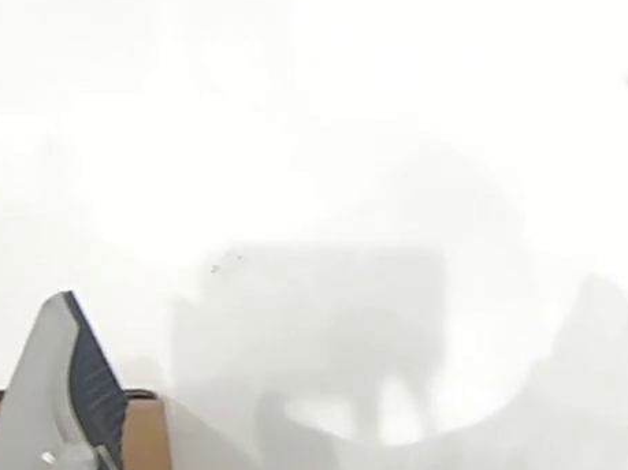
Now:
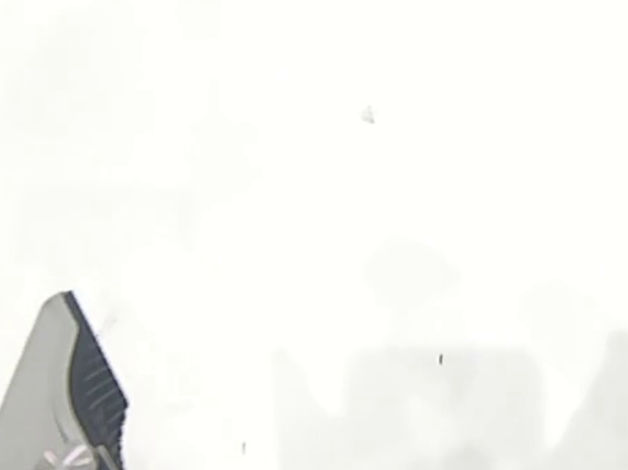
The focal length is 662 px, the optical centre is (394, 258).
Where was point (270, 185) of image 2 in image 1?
[491, 133]
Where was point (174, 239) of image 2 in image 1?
[345, 167]
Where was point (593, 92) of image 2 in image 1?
out of view
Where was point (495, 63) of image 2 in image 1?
out of view
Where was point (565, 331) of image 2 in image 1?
out of view
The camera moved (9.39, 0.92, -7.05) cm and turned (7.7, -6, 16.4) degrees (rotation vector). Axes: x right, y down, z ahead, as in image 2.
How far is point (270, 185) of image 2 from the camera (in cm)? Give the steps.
Same point in image 1: (491, 133)
Lens distortion: small
Without the rotation = (491, 133) rotated by (-7.7, 6, -16.4) degrees = (533, 189)
Shift in x = 533 − 270 = 263 px
Pixels from centre = 533 − 394 = 139 px
Depth = (focal length × move right − pixels from centre × move ahead) ÷ shift = (662 × 9.39 − 139 × (-7.05)) ÷ 263 = (6216.18 − (-979.95)) ÷ 263 = 7196.13 ÷ 263 = 27.4 cm
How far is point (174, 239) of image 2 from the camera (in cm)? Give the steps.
Same point in image 1: (345, 167)
Lens distortion: small
Without the rotation = (345, 167) rotated by (-7.7, 6, -16.4) degrees = (403, 263)
Shift in x = 403 − 174 = 229 px
Pixels from centre = 403 − 394 = 9 px
Depth = (focal length × move right − pixels from centre × move ahead) ÷ shift = (662 × 9.39 − 9 × (-7.05)) ÷ 229 = (6216.18 − (-63.45)) ÷ 229 = 6279.63 ÷ 229 = 27.4 cm
